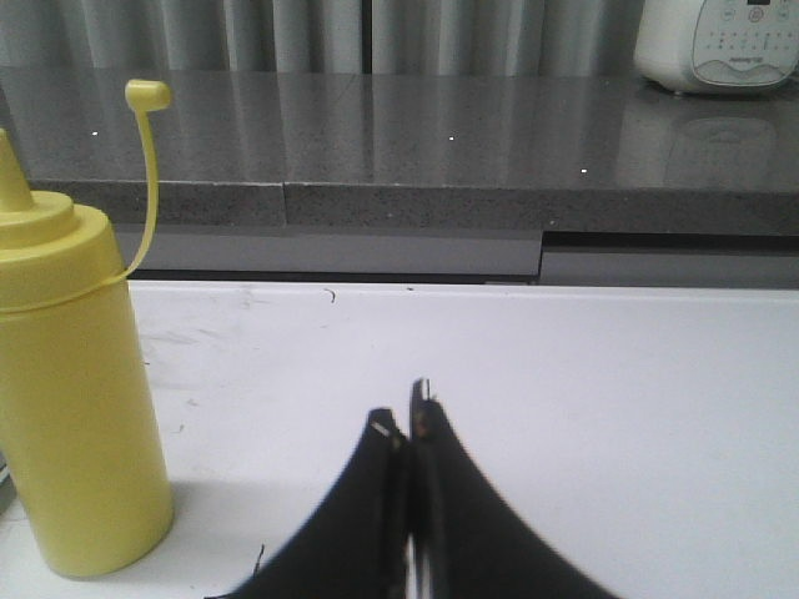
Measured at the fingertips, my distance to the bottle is 0.18 meters.
